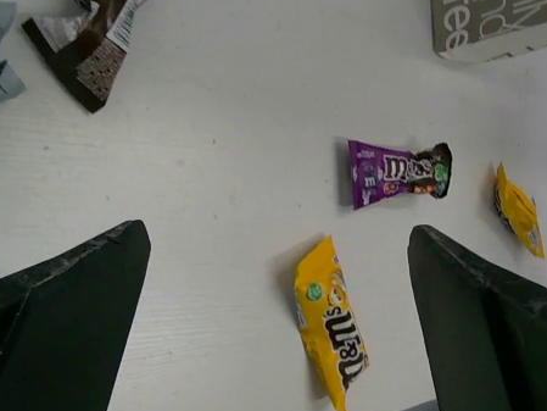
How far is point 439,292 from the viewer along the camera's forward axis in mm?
119

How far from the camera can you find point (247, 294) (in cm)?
37.5

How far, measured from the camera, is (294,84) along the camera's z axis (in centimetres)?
40.2

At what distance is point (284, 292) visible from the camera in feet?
1.300

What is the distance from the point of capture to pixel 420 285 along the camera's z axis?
0.443 ft

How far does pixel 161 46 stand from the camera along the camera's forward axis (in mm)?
333

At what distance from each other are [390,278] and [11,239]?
1.092ft

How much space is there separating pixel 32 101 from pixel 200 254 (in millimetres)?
148

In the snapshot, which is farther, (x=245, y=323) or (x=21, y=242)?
(x=245, y=323)

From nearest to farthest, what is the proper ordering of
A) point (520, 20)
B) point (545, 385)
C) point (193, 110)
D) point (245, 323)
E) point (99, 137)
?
1. point (545, 385)
2. point (99, 137)
3. point (193, 110)
4. point (245, 323)
5. point (520, 20)

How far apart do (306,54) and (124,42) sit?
178 mm

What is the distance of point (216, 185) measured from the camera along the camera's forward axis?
35.9cm

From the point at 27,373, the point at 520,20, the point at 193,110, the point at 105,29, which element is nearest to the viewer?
the point at 27,373

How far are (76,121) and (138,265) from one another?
0.618ft

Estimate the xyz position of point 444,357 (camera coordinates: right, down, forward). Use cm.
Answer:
(4.1, 3.7, 11.5)

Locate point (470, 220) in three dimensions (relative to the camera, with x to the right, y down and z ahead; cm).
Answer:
(23.4, 1.7, 55.9)

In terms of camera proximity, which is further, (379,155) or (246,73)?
(379,155)

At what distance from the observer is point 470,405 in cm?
9.8

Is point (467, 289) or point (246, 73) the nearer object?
point (467, 289)

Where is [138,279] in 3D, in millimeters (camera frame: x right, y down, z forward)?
(-41, 22, 147)

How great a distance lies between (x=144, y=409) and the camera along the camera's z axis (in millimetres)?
327

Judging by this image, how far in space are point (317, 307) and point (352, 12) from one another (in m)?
0.275
